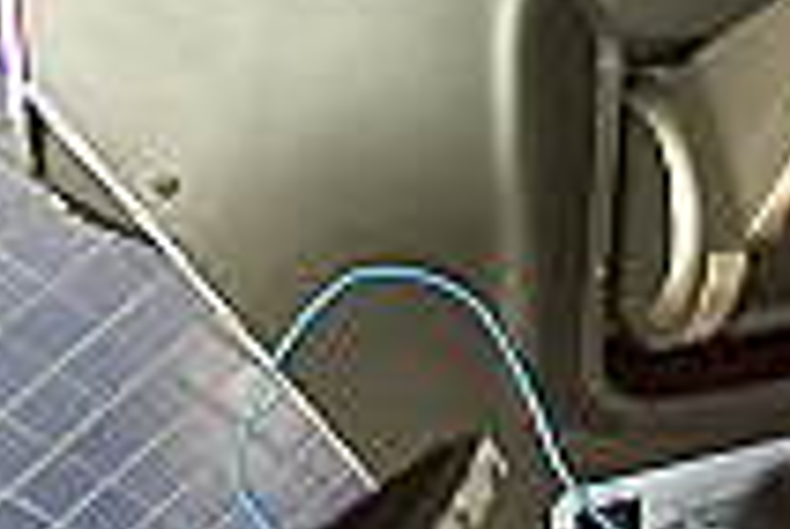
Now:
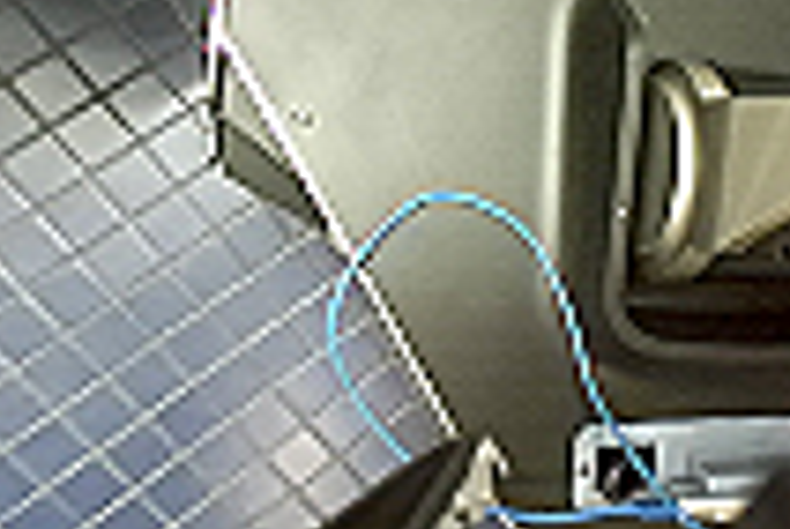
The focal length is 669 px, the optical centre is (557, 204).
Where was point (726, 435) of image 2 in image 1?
[715, 473]
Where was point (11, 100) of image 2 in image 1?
out of view
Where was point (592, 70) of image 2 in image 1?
[550, 86]
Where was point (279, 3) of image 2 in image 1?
[104, 29]
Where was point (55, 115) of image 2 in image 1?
out of view
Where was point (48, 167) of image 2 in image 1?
out of view
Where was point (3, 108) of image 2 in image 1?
out of view
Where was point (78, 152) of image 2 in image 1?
out of view
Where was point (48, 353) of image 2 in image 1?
out of view
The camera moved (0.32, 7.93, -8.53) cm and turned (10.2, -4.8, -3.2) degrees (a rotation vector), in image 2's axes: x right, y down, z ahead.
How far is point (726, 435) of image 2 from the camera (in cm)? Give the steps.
In image 1: (715, 473)
Lens distortion: small
Corrected for the turn = (715, 473) rotated by (-10.2, 4.8, 3.2) degrees = (773, 644)
Shift in y = 644 − 435 = 209 px
Pixels from centre = 644 − 204 = 440 px
Depth = (focal length × move down − pixels from centre × move ahead) ÷ shift = (669 × 7.93 − 440 × (-8.53)) ÷ 209 = (5305.17 − (-3753.2)) ÷ 209 = 9058.37 ÷ 209 = 43.3 cm
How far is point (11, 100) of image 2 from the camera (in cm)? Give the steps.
In image 1: out of view, so can't triangulate
Estimated depth ≈ 58.8 cm
